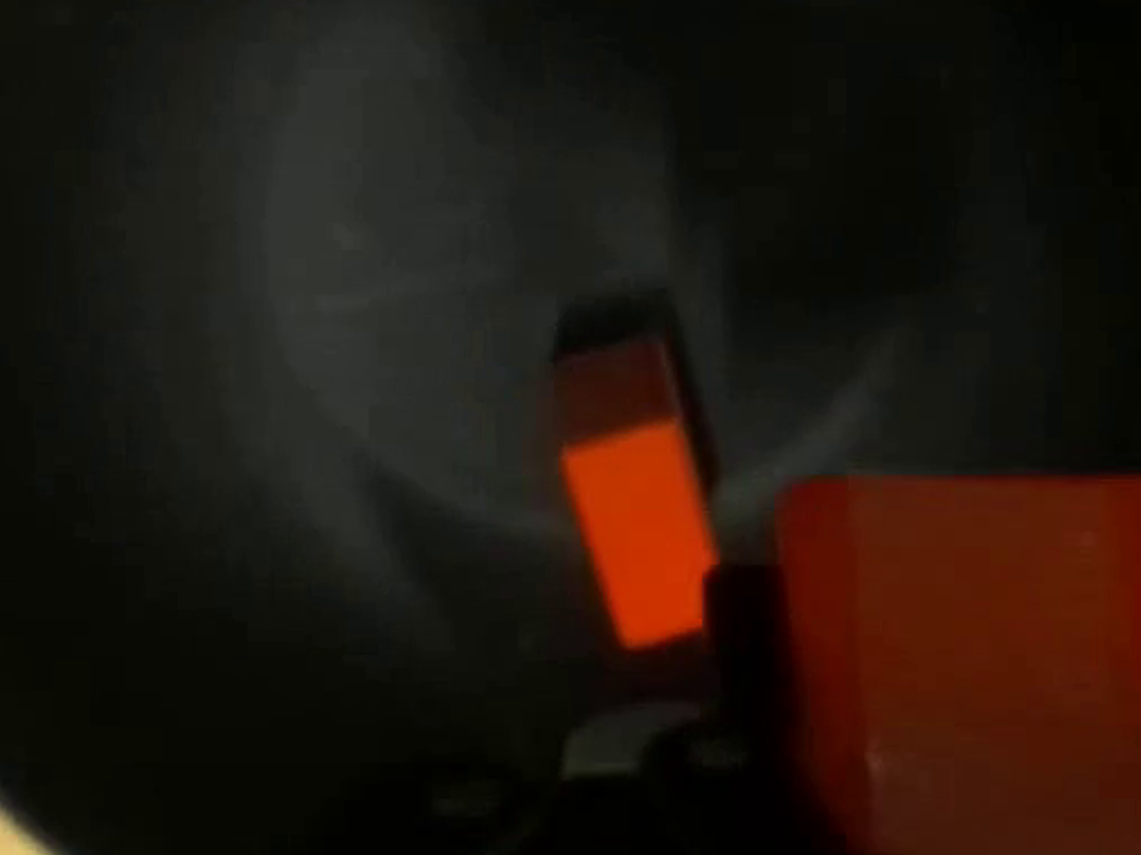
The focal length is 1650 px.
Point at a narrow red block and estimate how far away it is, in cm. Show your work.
Pixel: (640, 534)
Edges: (600, 354), (671, 645)
Span in the image = sqrt((671 - 600)^2 + (645 - 354)^2) = 300 px
True span ≈ 4.2 cm
Distance from the camera = focal length * true span / span in the image = 1650 * 4.2 / 300 = 23.1 cm
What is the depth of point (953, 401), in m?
0.244
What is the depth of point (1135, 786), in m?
0.133
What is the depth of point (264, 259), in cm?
22.4
